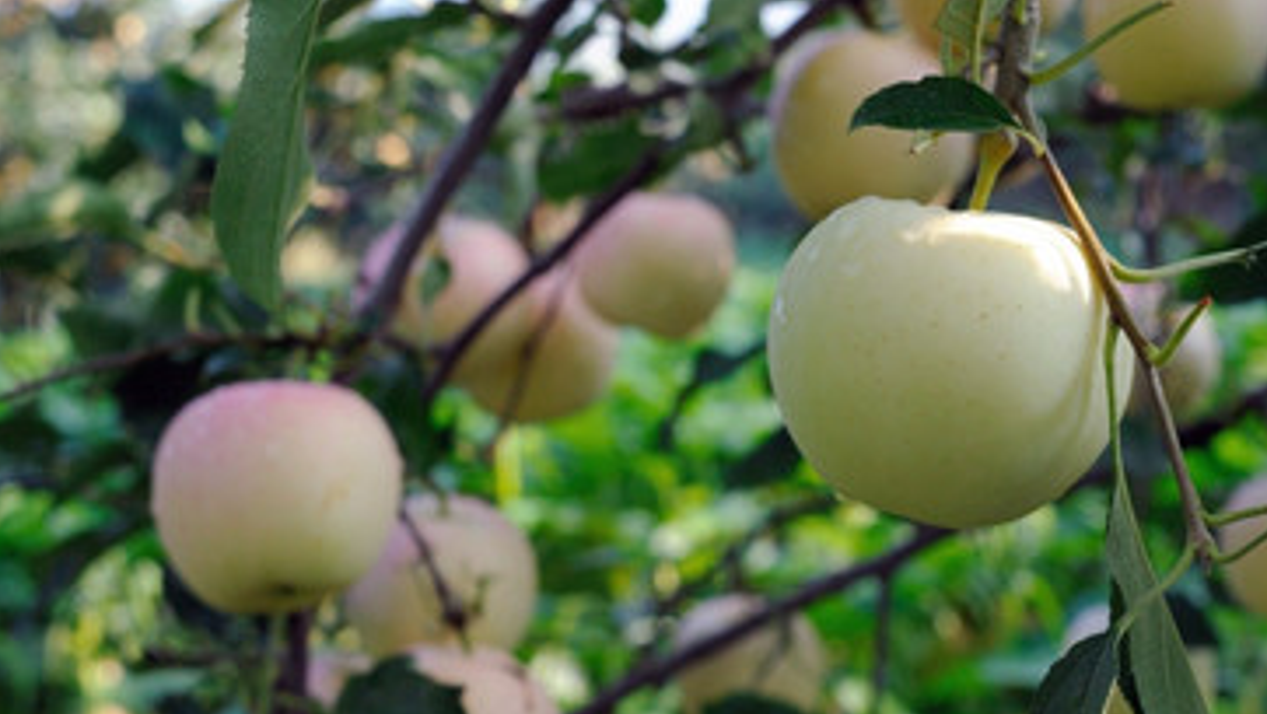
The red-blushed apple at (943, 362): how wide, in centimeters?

about 7 centimeters

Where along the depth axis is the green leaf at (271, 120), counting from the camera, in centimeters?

about 52 centimeters

